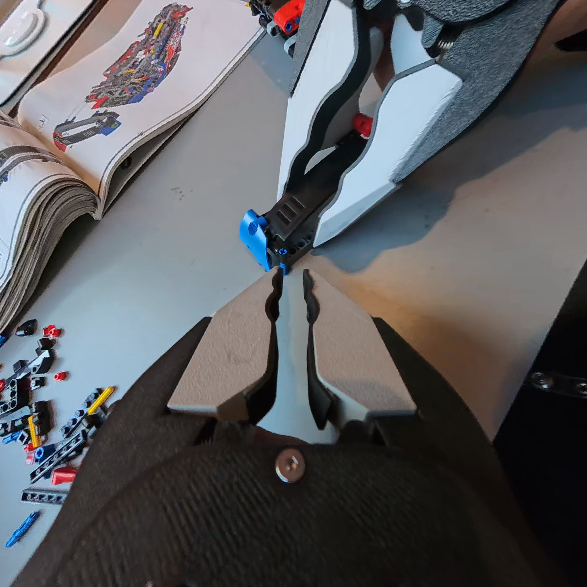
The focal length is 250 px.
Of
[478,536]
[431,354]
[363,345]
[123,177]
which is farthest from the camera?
[123,177]

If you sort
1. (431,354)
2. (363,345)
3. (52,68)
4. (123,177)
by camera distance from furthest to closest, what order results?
(52,68) > (123,177) > (431,354) > (363,345)

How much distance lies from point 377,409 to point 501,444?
0.391 feet

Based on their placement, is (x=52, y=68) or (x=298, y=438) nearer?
(x=298, y=438)

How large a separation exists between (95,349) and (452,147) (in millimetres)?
308

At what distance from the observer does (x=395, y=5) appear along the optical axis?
102mm

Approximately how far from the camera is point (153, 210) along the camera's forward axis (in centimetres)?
22.1

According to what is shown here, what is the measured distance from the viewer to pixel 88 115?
24.5 centimetres

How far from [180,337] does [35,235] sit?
0.150 metres

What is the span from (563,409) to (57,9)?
2.296 ft

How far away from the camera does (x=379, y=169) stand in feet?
0.386

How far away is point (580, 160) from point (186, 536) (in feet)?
0.825

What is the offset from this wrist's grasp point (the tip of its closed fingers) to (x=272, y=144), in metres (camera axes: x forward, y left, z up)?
(0.056, 0.017, 0.111)

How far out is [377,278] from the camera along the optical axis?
161 millimetres

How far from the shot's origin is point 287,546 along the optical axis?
40mm

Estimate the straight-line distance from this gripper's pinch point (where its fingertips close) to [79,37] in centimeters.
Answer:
46.6

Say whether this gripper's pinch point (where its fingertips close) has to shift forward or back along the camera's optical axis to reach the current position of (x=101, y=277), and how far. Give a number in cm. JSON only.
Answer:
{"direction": "forward", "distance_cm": 6.4}

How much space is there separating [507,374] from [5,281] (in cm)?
36.4

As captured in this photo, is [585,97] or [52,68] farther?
[52,68]

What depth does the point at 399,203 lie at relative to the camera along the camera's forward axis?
17.0 cm

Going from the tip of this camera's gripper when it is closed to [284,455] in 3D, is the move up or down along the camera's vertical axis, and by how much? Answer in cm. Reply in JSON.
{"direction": "down", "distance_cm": 4.9}

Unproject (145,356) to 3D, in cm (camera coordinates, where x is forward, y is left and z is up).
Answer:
(18.7, 11.2, -4.8)

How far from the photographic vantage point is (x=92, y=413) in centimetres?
18.2

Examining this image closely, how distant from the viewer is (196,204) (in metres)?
0.212

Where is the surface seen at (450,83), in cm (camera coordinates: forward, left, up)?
(9.3, -5.9, 7.9)

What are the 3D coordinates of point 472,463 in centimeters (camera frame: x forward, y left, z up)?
(5.4, -3.9, -3.7)

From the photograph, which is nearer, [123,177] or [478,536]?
[478,536]
